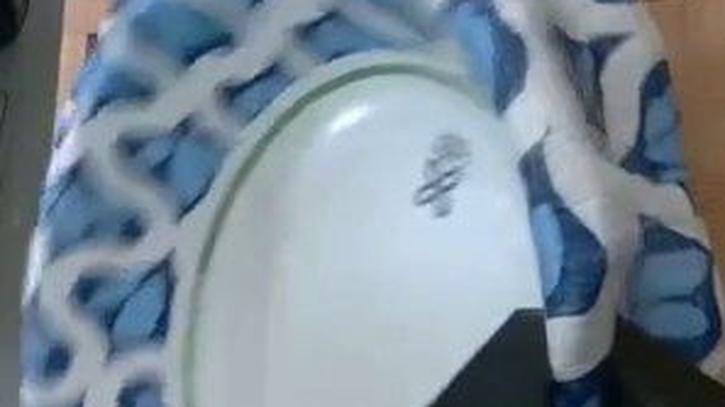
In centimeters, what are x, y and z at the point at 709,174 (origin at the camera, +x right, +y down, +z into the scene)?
(7.4, -0.6, 16.0)

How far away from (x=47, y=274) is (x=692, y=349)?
15.0 centimetres

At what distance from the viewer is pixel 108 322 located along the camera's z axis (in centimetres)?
20.3

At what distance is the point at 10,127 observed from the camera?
2.316 metres

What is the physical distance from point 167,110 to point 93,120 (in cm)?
1.6

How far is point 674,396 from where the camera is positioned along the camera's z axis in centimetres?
7.3

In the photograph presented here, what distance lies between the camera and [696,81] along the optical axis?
16.3 cm

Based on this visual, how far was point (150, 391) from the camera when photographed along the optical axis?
0.201m

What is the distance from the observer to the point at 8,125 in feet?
7.632

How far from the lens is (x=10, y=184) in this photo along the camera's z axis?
231.4 cm

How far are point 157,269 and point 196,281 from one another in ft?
0.034

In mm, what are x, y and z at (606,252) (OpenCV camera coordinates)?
(29, 6, 90)

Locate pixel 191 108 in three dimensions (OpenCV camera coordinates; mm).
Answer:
(-39, -22, 196)

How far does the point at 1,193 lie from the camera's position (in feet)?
7.715

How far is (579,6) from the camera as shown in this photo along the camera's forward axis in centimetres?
11.8
